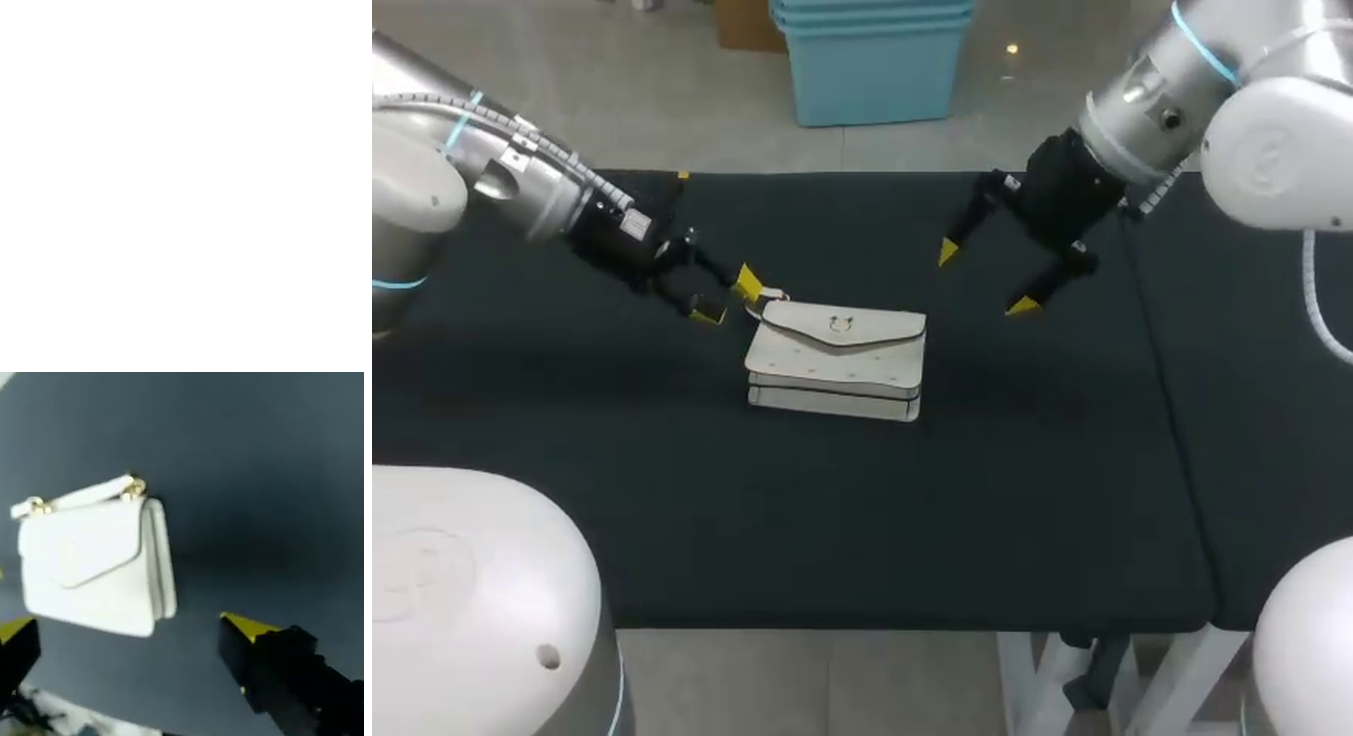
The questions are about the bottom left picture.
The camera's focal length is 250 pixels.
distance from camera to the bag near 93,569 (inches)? 9.5 inches
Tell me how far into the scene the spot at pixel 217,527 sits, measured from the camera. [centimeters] 25.1 centimeters
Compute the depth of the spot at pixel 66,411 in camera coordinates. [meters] 0.281 meters
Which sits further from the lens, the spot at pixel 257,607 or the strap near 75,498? The strap near 75,498
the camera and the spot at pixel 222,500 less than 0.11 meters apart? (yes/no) No
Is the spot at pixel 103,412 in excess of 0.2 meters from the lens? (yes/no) Yes
